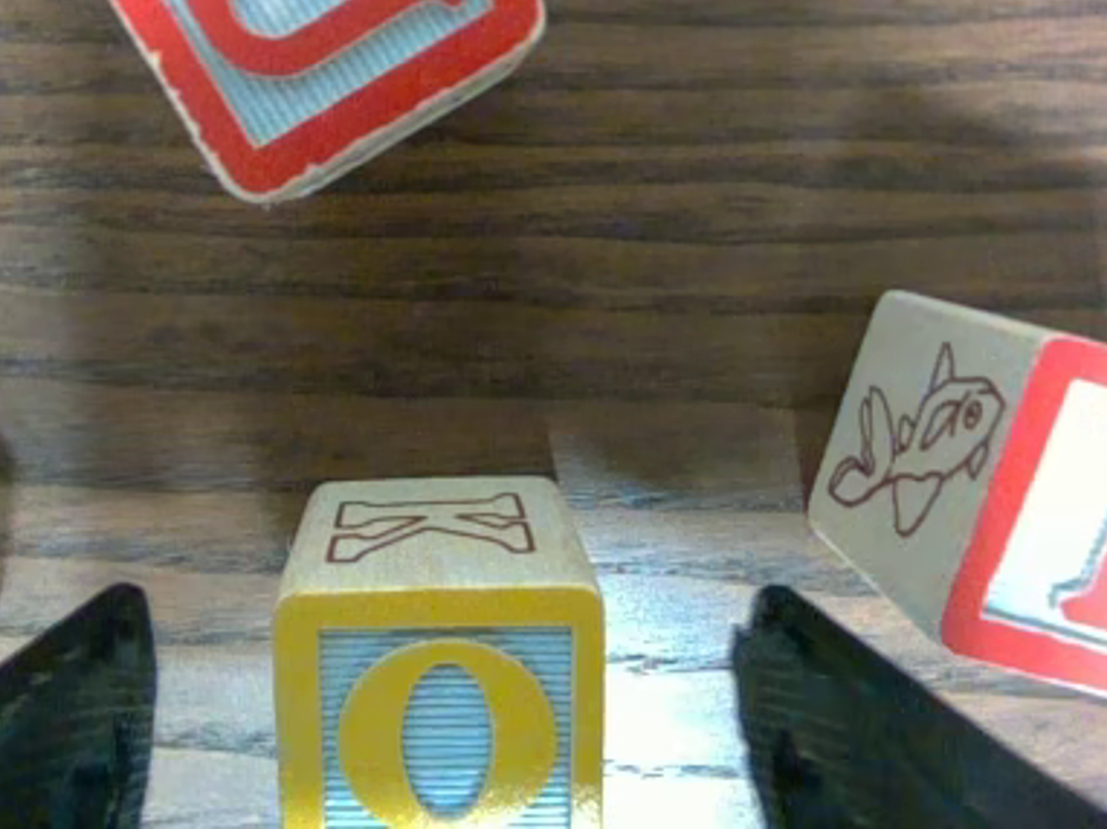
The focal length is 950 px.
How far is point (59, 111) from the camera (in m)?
0.105
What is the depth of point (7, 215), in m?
0.107
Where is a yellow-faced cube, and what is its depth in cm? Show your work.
Pixel: (441, 613)
Endpoints: (276, 654), (600, 651)
Span in the image = sqrt((600 - 276)^2 + (654 - 651)^2) = 324 px
Real span ≈ 2.9 cm
Distance = focal length * real span / span in the image = 950 * 2.9 / 324 = 8.5 cm
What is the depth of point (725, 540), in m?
0.113
